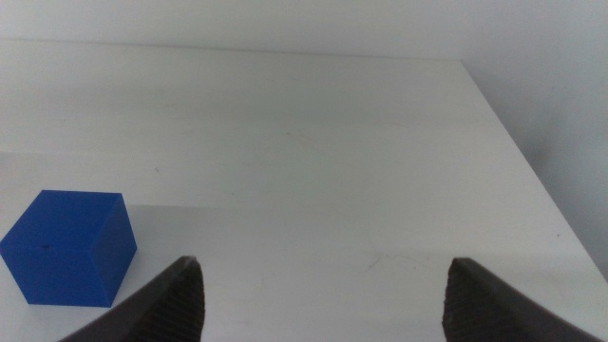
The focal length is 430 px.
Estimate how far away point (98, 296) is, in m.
0.261
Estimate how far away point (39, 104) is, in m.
0.464
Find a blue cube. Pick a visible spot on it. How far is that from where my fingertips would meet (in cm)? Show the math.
Where the fingertips would meet: at (328, 284), depth: about 11.9 cm
Blue cube: at (68, 247), depth: about 23.9 cm
Forward = object depth - fingertip depth = 23.9 - 11.9 = 12.0 cm
Right of the fingertips: about -13.7 cm
Down from the fingertips: about 1.1 cm
Straight-line distance = sqrt(forward^2 + right^2 + down^2) = sqrt(12.0^2 + (-13.7)^2 + 1.1^2) = 18.2 cm
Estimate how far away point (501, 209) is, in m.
0.358
